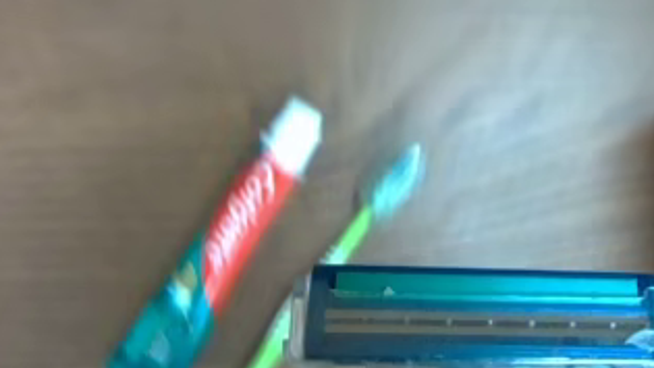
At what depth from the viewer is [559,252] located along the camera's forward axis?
309 mm

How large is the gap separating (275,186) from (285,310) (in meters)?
0.061

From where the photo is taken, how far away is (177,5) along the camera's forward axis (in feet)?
1.035

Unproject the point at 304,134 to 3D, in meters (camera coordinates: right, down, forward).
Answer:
(-0.008, -0.021, 0.294)

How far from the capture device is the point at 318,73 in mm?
313

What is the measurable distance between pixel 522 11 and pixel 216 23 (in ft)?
0.449

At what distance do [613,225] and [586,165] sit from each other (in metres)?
0.032

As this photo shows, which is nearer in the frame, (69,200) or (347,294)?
(347,294)

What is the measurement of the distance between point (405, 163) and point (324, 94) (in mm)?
48

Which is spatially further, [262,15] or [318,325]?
[262,15]

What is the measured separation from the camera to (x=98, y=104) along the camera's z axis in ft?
1.048

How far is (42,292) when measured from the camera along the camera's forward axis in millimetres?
325

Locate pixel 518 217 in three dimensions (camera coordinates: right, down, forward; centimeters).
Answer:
(9.0, 1.6, 31.0)

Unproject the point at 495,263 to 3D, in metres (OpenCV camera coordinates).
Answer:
(0.080, 0.037, 0.311)

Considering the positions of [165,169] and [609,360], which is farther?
[165,169]

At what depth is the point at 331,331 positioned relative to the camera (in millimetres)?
82

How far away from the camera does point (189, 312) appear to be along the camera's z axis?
0.307 metres

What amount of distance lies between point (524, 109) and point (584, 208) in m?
0.056

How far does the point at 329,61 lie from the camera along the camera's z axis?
31.2cm

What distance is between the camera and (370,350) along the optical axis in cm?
8.0

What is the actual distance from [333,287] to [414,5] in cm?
24.6
